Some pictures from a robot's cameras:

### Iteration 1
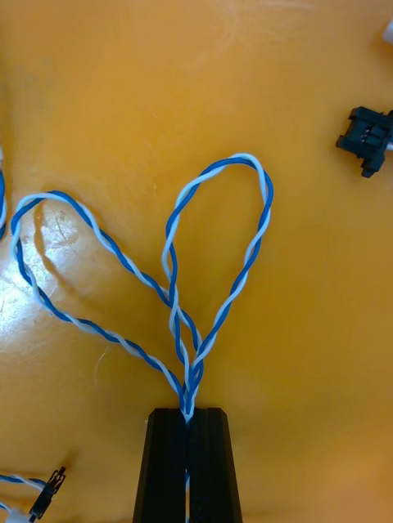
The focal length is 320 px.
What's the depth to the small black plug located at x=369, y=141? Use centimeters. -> 6.8 cm
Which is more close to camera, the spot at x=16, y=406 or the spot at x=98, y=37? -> The spot at x=98, y=37
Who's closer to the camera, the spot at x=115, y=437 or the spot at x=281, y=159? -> The spot at x=281, y=159

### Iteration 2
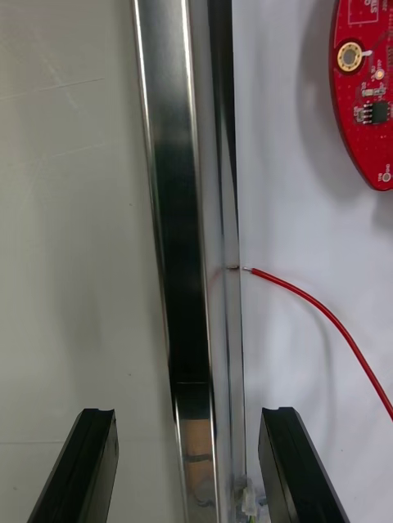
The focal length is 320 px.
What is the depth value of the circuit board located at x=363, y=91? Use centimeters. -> 7.8 cm
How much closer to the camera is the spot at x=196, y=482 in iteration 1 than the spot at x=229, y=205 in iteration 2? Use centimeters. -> 2.2 cm
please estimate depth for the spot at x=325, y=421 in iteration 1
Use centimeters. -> 10.1 cm
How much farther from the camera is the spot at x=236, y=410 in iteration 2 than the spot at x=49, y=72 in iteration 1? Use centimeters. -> 5.3 cm
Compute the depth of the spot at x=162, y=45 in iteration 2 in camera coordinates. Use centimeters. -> 6.6 cm
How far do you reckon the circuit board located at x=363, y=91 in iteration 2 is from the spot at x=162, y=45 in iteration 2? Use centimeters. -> 5.0 cm
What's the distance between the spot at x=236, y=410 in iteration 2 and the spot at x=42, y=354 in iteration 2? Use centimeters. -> 7.7 cm
